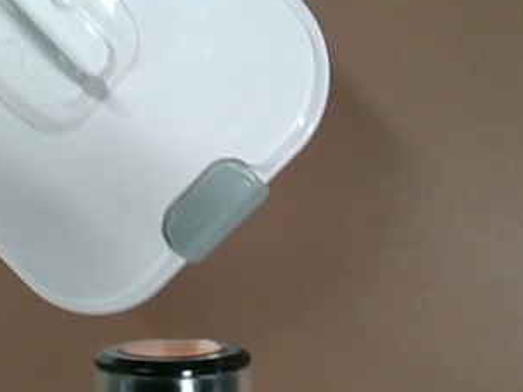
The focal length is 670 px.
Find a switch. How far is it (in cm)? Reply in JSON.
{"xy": [173, 385], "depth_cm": 13.1}
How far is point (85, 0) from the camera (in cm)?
39.5
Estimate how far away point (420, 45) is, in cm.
51.2
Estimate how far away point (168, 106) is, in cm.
39.3
